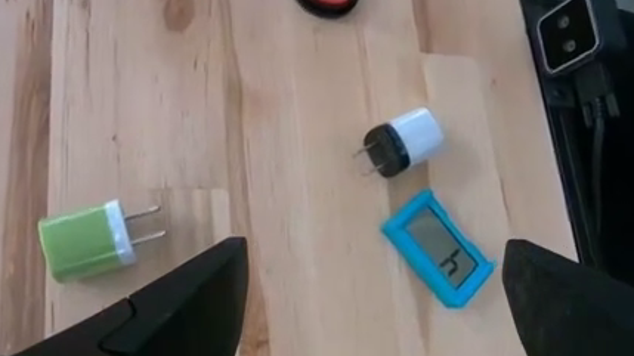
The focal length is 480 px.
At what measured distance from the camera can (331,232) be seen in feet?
0.893

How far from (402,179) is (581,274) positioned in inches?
8.35

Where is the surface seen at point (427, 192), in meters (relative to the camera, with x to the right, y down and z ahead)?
(0.065, 0.009, 0.280)

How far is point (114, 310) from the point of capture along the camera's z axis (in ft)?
0.234

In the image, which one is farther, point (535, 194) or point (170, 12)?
point (535, 194)

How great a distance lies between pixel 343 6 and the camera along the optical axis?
308mm

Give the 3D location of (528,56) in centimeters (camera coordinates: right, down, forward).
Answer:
(15.7, -9.0, 34.9)

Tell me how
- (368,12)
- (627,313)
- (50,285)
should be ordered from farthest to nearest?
(368,12)
(50,285)
(627,313)

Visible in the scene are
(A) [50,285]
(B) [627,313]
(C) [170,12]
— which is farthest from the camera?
(C) [170,12]

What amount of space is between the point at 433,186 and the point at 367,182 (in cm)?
4.5

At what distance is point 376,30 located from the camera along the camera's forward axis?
0.317 metres

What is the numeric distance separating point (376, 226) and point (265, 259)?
0.068 metres

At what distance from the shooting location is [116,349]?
0.199 ft

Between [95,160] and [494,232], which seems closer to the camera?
[95,160]

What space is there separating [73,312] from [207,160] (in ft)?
0.324

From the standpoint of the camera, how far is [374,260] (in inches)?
10.83

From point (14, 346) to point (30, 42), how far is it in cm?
15.2

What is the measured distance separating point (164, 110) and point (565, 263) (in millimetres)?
226

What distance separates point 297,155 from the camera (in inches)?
10.97

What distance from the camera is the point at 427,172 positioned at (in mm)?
300

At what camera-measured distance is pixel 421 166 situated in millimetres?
300

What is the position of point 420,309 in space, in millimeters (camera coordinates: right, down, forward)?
(60, 76, 275)

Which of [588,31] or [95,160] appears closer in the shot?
[95,160]
